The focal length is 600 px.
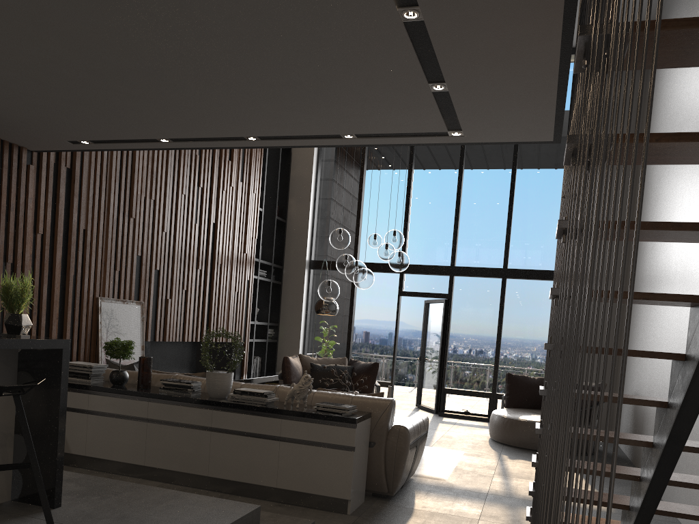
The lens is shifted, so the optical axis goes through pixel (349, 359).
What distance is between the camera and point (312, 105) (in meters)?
3.59

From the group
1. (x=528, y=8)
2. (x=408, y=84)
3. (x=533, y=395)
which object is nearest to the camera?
(x=528, y=8)

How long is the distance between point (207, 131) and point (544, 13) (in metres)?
2.59

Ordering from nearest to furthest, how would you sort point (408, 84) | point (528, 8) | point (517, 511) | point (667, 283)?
point (528, 8) < point (408, 84) < point (517, 511) < point (667, 283)

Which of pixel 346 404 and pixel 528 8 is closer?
pixel 528 8

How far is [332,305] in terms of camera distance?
7813 mm

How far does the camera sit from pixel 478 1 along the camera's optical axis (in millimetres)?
2348

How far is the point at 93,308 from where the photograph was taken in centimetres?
604

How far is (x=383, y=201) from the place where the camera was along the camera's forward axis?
34.2ft

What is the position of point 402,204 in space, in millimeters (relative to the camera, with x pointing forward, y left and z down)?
(10330, -915, -2679)

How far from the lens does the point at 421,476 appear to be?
5.58 meters

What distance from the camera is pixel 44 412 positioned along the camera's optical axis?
10.5ft

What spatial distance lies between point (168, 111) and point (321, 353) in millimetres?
7140

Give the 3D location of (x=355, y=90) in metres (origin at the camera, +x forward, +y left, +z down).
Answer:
(3.32, -0.03, -1.49)

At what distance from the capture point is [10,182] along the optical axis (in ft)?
16.3

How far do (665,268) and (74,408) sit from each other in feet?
19.4

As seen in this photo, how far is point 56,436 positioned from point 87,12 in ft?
6.77

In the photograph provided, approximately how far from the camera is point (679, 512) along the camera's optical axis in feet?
11.0

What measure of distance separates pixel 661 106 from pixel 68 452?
7.78 meters

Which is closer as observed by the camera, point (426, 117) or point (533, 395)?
point (426, 117)

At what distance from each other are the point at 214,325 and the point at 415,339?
20.4 metres

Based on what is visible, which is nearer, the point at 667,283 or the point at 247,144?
the point at 247,144

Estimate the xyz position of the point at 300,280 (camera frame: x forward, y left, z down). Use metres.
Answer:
(10.65, 0.88, -1.40)
